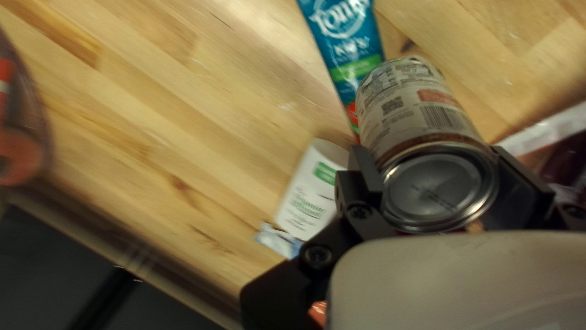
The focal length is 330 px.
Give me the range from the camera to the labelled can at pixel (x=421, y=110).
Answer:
Around 0.138 metres
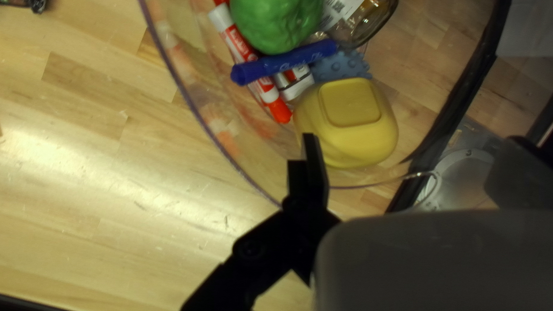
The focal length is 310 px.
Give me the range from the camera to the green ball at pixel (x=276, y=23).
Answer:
Around 0.219 metres
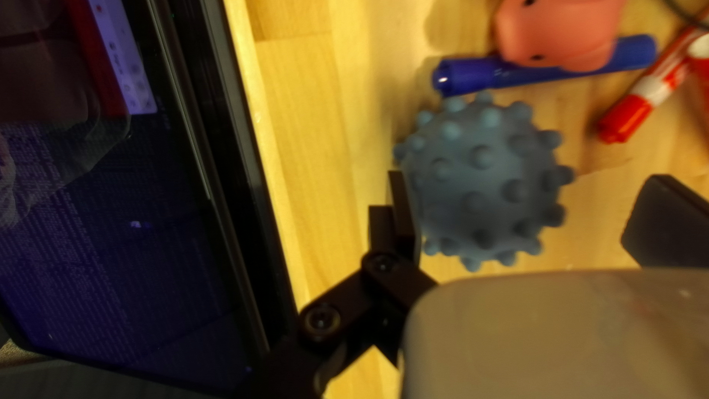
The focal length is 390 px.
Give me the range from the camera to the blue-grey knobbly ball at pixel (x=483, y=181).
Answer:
Around 0.147 metres
